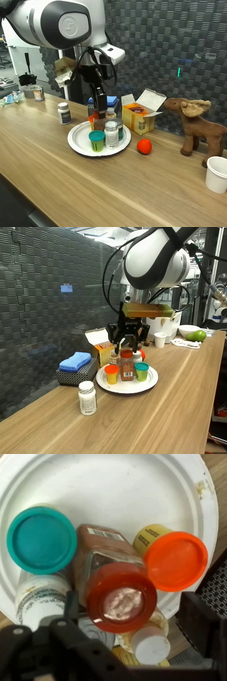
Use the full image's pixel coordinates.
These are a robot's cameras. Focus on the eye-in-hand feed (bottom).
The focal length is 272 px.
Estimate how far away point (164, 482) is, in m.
0.238
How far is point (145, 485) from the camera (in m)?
0.240
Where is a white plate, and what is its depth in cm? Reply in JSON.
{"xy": [101, 482], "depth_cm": 23.5}
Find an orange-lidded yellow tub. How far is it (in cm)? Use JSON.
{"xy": [175, 561], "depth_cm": 21.6}
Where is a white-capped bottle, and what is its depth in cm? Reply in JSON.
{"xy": [150, 646], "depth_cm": 19.2}
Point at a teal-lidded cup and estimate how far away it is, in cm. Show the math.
Pixel: (41, 540)
Endpoints: (6, 540), (76, 540)
Size in the image = 76 - 6 = 70 px
True size ~ 5.0 cm
Depth = focal length * true size / size in the image = 272 * 5.0 / 70 = 19.4 cm
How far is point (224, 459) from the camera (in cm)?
24.1
